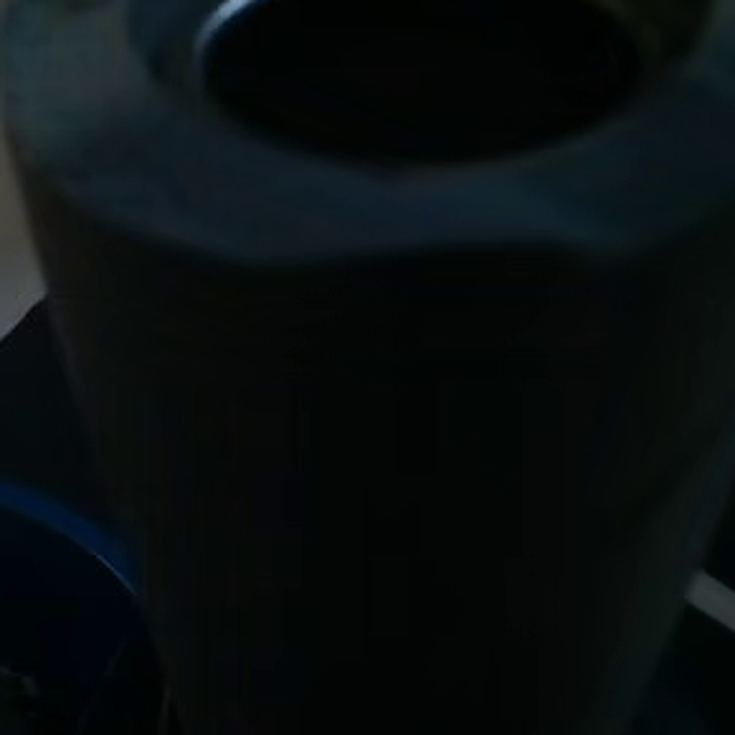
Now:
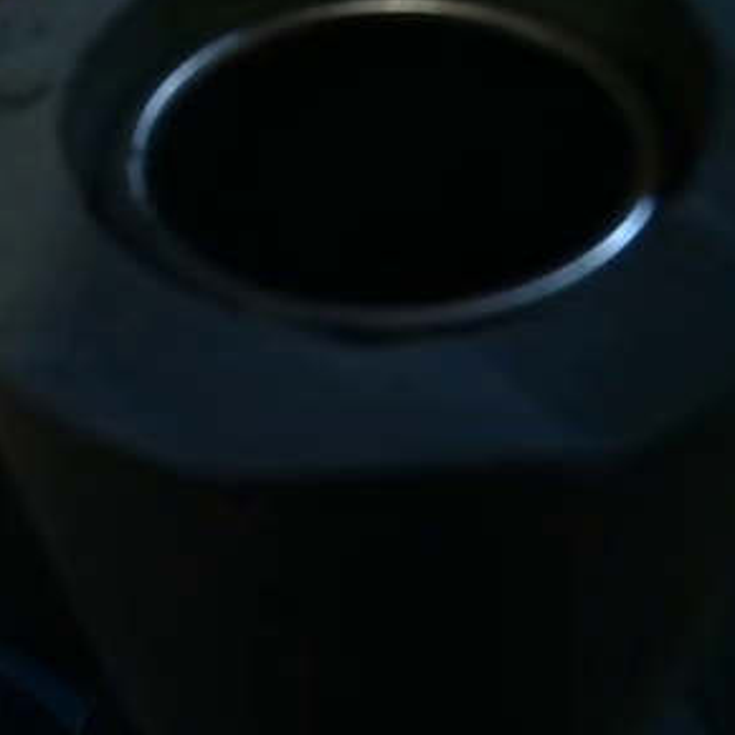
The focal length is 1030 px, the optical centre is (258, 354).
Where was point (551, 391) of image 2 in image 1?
on the gripper
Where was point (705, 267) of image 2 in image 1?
on the gripper
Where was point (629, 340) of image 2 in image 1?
on the gripper
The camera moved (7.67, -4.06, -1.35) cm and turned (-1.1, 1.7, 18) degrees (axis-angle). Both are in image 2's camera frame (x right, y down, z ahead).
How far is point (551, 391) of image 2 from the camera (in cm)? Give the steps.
Same point in image 1: it moves with the camera, so can't triangulate
Depth ≈ 4.0 cm
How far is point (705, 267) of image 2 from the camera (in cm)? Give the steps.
Same point in image 1: it moves with the camera, so can't triangulate
Depth ≈ 4.2 cm
